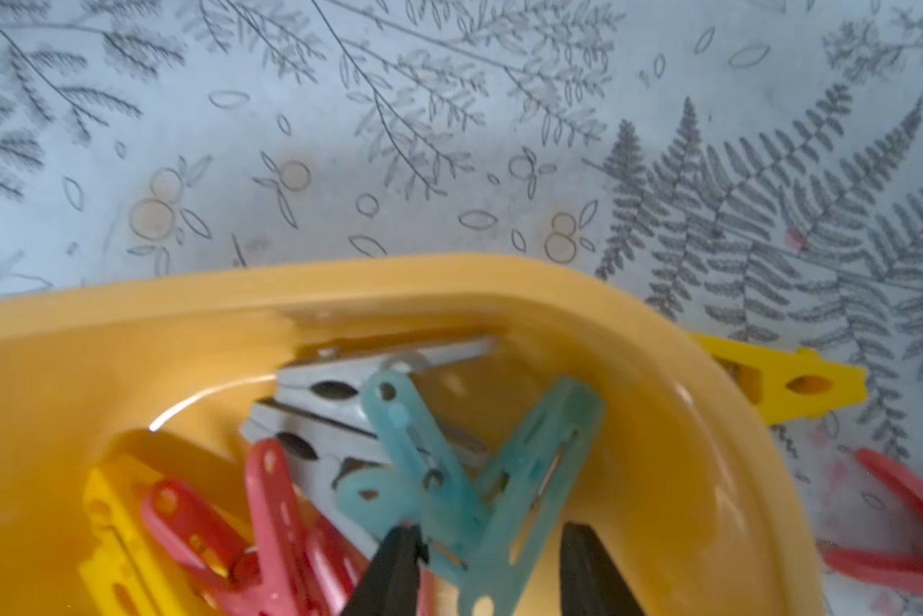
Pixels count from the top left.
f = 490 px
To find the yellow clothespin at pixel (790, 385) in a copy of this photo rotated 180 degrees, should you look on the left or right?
Left.
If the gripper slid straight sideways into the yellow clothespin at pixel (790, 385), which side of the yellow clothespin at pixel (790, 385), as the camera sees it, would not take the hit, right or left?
Right.
